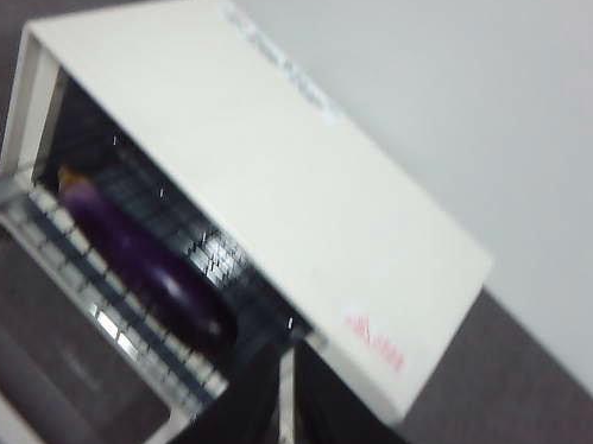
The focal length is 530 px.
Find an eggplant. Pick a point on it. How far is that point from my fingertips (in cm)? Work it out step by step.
Where the fingertips would meet: pixel (288, 357), depth ≈ 12.3 cm
Eggplant: pixel (177, 295), depth ≈ 41.4 cm
Forward = object depth - fingertip depth = 41.4 - 12.3 = 29.1 cm
Right of the fingertips ≈ -8.3 cm
Down from the fingertips ≈ 2.2 cm
Total distance = sqrt(forward^2 + right^2 + down^2) = sqrt(29.1^2 + (-8.3)^2 + 2.2^2) = 30.3 cm
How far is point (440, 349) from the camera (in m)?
0.370
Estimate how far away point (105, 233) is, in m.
0.442
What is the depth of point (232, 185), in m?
0.372
